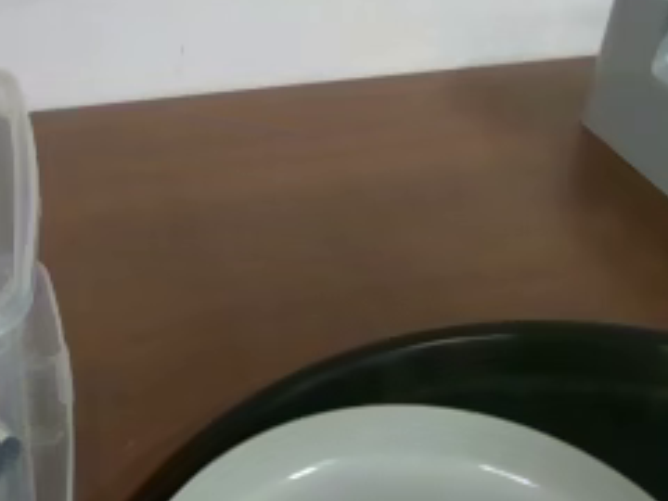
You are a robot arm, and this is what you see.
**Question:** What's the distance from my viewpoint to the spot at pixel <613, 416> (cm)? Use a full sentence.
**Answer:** From the viewpoint of this photo, the spot at pixel <613, 416> is 37.3 centimeters away.

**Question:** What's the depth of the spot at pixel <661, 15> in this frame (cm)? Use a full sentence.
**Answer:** In camera coordinates, the spot at pixel <661, 15> has a depth of 53.9 centimeters.

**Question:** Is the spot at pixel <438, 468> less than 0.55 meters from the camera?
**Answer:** yes

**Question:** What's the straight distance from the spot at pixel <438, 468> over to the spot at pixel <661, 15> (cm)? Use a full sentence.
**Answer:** The actual distance between the spot at pixel <438, 468> and the spot at pixel <661, 15> is close to 33.9 centimeters.

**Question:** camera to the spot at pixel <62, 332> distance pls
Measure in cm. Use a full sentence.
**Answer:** Measured from the camera, the spot at pixel <62, 332> is 40.2 centimeters away.

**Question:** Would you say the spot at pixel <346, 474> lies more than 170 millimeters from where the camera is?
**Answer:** yes

